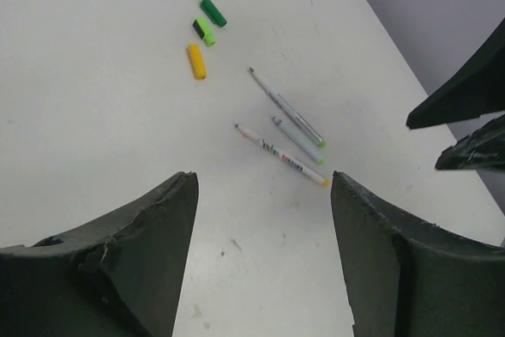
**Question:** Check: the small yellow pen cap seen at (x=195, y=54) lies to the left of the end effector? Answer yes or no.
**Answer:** yes

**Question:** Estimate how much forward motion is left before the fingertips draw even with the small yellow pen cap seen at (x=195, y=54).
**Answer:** 23.2 cm

